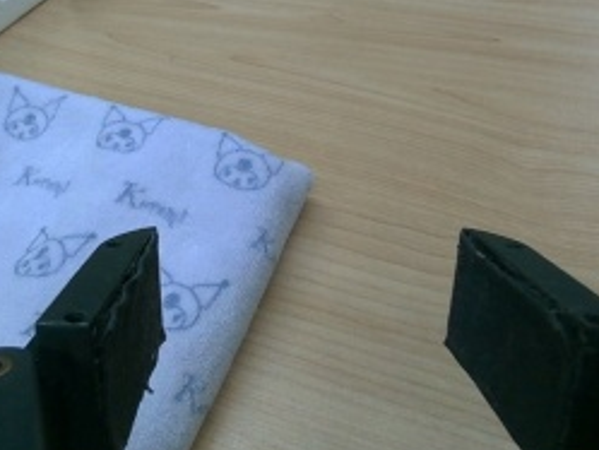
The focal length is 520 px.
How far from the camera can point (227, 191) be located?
190 mm

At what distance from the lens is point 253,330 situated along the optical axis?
183 millimetres

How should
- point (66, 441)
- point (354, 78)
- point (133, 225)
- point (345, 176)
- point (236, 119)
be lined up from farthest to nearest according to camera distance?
point (354, 78)
point (236, 119)
point (345, 176)
point (133, 225)
point (66, 441)

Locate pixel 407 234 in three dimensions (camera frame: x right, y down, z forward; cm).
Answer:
(4.2, 0.4, 21.0)

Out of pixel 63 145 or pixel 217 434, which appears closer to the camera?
pixel 217 434

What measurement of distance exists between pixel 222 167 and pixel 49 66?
0.181m

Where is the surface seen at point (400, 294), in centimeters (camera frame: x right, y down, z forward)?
(3.6, 2.5, 19.1)

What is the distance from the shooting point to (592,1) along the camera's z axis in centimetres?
32.8

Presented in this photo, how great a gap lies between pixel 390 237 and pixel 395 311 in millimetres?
35

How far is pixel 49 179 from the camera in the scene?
0.662 ft

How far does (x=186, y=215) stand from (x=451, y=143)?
5.11 inches

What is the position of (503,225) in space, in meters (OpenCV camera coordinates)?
(0.080, 0.000, 0.212)

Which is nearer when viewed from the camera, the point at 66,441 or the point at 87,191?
the point at 66,441

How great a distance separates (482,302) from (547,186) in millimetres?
156

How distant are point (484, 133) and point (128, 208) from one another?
0.542ft

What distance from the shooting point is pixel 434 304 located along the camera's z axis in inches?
7.43

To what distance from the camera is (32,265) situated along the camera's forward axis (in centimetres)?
17.3

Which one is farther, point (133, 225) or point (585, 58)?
point (585, 58)

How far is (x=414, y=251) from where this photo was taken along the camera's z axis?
8.06 inches

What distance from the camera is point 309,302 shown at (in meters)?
0.190

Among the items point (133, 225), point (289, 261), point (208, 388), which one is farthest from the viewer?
point (289, 261)

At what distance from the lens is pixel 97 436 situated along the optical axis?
0.226ft

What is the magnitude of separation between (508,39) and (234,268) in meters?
0.224
